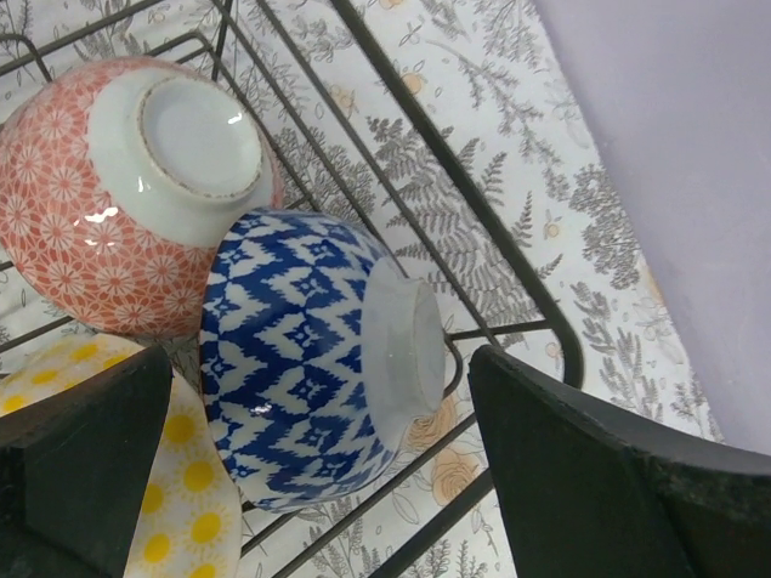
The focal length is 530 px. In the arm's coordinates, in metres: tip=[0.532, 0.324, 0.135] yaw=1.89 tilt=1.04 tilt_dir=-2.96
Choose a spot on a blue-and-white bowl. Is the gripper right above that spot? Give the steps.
Blue-and-white bowl: pixel (322, 350)
Going straight down, the gripper lands at: (317, 357)
Offset right in the image: about 0.002 m
Offset up in the image: about 0.003 m
Image right, in the arm's axes = (cos(yaw), sin(yaw)) = (cos(1.89), sin(1.89)) = (-0.314, 0.949)
Image up, in the arm's axes = (-sin(yaw), cos(yaw)) = (-0.949, -0.314)
Move = offset right * image right + offset up * image up = 0.002 * (-0.314, 0.949) + 0.003 * (-0.949, -0.314) = (-0.003, 0.001) m
Target = tip + move = (0.532, 0.324) + (-0.003, 0.001) = (0.529, 0.325) m
Length of the move = sqrt((-0.003)^2 + 0.001^2) = 0.003 m
Lined up (within 0.02 m)? 0.003 < 0.02, so yes
